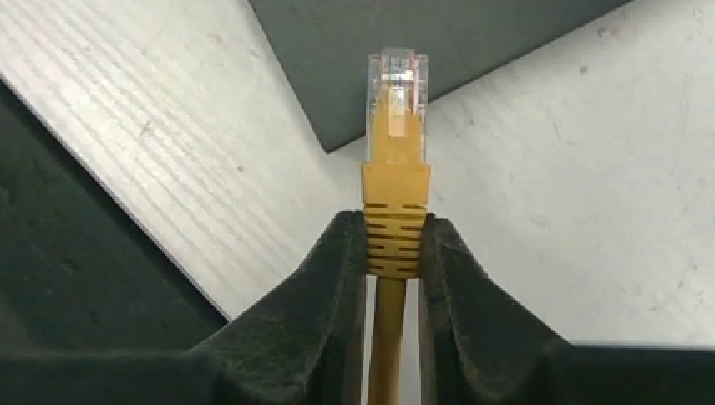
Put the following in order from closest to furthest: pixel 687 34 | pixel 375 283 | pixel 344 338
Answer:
1. pixel 344 338
2. pixel 375 283
3. pixel 687 34

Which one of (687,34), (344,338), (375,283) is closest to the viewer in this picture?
(344,338)

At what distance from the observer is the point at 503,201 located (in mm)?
188

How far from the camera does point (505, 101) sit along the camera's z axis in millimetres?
186

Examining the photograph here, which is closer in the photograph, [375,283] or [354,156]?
[375,283]

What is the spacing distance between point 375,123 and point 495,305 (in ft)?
0.173

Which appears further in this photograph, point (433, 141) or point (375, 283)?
point (433, 141)

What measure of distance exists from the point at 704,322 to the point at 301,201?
11.2cm

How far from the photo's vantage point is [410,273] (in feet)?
0.454

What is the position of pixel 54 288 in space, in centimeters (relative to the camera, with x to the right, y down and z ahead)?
(-7.6, 2.1, 18.9)

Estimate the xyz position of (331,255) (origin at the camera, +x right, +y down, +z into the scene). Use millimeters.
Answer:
(-4, 8, 117)

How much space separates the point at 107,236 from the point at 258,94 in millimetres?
52

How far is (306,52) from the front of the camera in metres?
0.161

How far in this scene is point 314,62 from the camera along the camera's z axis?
0.528 feet

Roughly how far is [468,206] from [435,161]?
0.048ft

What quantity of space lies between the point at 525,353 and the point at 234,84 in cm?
12.7

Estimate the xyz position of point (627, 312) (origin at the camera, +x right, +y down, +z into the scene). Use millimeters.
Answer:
(72, 29, 190)

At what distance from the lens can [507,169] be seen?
18.7 cm

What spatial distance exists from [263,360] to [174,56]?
0.412ft

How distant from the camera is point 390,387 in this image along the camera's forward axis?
13.7 centimetres

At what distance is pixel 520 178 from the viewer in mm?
188

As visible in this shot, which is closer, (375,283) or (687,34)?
(375,283)

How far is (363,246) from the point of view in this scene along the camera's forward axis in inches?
5.02
